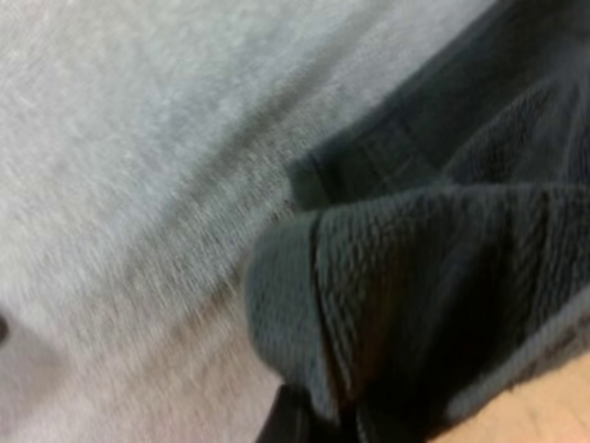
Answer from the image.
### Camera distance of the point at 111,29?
285mm from the camera.

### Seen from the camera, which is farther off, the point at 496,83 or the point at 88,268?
The more distant is the point at 88,268.

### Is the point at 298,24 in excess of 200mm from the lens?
Yes

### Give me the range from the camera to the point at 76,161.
It's about 304mm away.

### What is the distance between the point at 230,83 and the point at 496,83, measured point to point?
Somewhere around 129mm.

